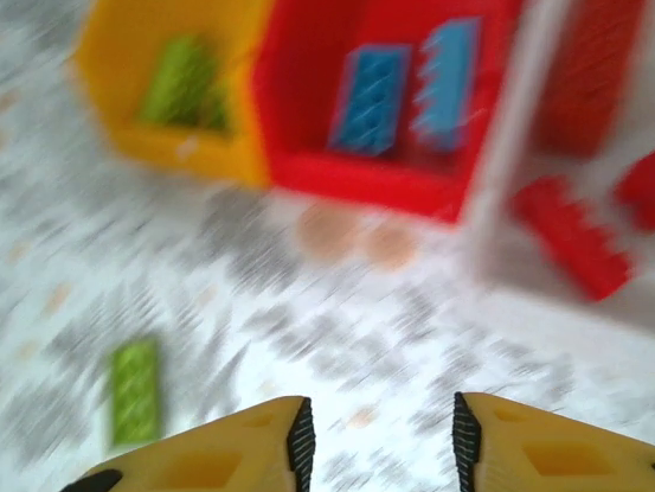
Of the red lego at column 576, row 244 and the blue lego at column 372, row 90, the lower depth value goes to the red lego.
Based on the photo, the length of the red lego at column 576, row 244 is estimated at 6.2 centimetres.
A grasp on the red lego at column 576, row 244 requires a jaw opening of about 2.4 centimetres.
